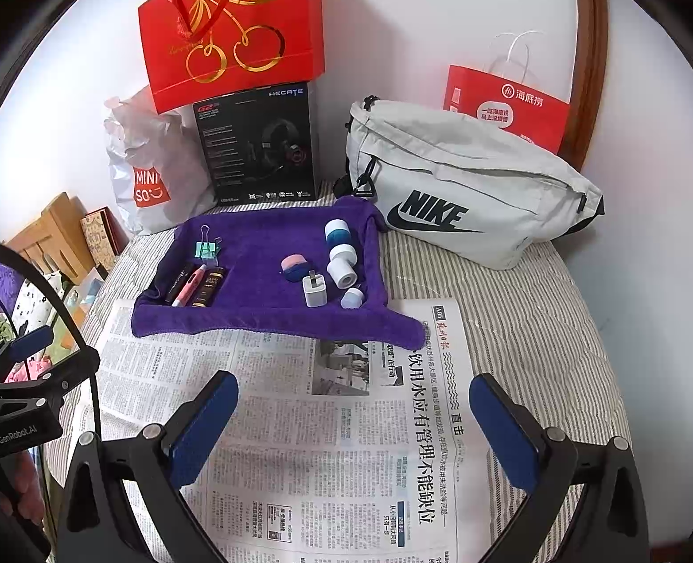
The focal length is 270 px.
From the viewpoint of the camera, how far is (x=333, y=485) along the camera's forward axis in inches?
7.77

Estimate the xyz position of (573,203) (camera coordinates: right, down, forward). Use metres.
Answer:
(0.338, -0.125, 0.291)

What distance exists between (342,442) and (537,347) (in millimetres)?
270

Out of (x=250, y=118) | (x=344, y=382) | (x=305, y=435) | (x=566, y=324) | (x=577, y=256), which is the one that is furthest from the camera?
(x=577, y=256)

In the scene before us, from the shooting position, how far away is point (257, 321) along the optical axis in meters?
0.303

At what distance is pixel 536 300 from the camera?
340mm

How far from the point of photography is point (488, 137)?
0.323 m

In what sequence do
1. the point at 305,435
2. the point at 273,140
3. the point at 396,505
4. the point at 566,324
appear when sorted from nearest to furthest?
the point at 396,505 → the point at 305,435 → the point at 566,324 → the point at 273,140

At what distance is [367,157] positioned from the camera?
37.7 centimetres

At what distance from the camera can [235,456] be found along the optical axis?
0.213 metres

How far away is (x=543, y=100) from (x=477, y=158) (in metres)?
0.224

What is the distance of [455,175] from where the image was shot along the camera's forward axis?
338 millimetres

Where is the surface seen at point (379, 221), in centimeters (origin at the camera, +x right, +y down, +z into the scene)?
(5.2, -9.4, 41.9)

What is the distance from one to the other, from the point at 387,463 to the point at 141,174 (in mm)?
580

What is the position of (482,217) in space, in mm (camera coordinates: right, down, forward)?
(182, -88, 329)

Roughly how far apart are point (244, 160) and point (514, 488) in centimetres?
62.7

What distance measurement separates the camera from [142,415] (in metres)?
0.232

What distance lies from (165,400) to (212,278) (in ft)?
0.608

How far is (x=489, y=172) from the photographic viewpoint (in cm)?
31.7

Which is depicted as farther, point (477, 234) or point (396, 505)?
point (477, 234)

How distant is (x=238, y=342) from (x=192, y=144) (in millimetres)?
392

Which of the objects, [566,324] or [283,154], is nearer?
[566,324]

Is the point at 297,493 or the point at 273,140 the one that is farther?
the point at 273,140
